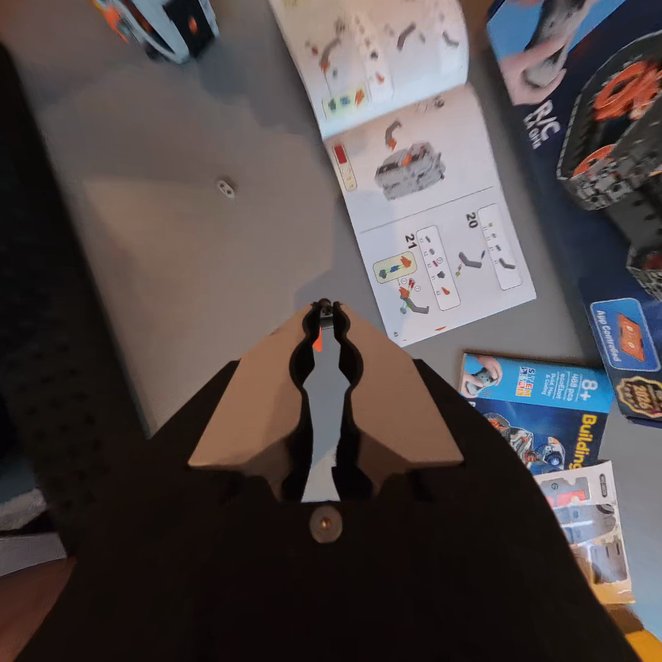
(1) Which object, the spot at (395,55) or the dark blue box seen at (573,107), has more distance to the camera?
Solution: The spot at (395,55) is the farther one.
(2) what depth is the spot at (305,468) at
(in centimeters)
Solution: Somewhere near 25.0 cm.
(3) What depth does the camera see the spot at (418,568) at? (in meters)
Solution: The depth is 0.045 m.
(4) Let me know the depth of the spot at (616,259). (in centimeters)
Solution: It's 18.5 cm away.
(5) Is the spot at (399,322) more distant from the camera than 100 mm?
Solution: yes
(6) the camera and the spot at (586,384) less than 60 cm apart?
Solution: yes
